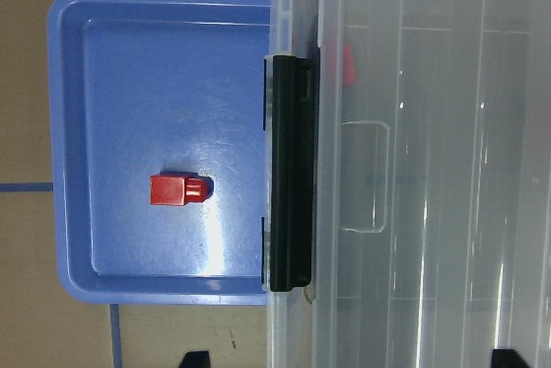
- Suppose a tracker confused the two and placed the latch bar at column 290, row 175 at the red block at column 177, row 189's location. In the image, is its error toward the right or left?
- Left
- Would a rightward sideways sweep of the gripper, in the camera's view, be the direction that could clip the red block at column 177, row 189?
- No
